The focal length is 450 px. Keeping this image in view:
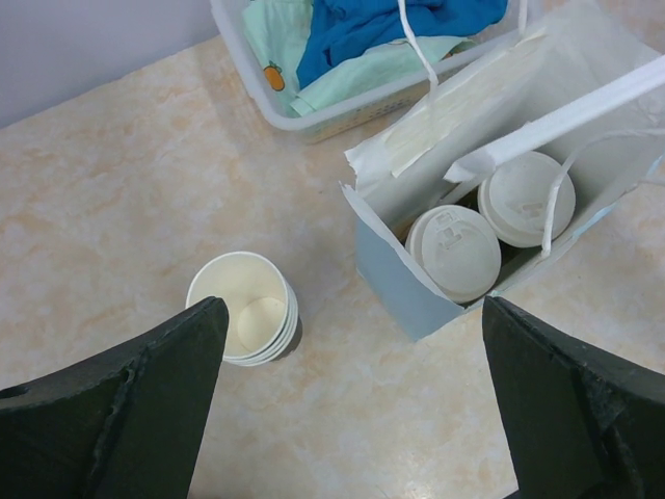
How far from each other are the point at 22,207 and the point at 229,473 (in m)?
0.439

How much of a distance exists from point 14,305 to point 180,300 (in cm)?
21.0

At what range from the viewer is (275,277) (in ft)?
1.314

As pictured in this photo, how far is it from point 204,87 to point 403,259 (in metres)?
0.497

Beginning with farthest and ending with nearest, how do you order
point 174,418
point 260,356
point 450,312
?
point 260,356 → point 450,312 → point 174,418

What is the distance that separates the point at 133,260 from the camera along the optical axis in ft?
1.867

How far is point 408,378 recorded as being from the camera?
0.494 meters

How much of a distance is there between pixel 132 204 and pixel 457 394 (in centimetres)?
46.5

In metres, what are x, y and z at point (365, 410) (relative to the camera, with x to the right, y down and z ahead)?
(0.036, 0.175, 0.488)

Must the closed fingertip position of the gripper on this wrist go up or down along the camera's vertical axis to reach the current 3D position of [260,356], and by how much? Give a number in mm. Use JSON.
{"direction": "down", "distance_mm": 70}

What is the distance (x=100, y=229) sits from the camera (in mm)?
587

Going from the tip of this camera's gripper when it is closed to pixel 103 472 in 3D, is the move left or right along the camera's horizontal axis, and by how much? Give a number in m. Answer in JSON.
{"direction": "left", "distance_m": 0.046}

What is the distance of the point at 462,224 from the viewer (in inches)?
15.68

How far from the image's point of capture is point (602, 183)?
38.2 cm

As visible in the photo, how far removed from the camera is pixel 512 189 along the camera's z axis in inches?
15.76

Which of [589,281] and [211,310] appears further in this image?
[589,281]

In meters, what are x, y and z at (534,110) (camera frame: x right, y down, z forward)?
(0.189, -0.130, 0.410)

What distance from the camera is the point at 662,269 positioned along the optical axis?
19.80 inches

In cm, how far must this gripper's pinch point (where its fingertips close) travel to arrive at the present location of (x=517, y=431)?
6.1

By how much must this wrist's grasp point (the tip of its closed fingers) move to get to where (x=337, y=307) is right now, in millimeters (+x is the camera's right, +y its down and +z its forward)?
(-1, 48, 377)

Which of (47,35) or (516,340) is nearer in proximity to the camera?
(516,340)

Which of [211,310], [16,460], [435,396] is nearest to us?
[16,460]

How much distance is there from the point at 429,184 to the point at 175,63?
0.459 metres

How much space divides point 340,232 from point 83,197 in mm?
345

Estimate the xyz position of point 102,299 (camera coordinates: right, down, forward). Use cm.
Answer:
(-27.9, 6.1, 55.6)

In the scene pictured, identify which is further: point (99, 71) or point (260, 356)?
point (99, 71)

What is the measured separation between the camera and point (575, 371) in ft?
0.279
